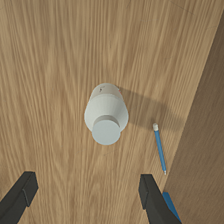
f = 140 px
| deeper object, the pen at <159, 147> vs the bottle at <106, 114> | pen |
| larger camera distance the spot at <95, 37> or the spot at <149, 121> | spot at <149, 121> |
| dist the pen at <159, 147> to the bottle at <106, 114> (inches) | 7.5 |
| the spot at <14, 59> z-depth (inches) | 9.3 |
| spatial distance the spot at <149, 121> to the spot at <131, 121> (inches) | 1.3 |
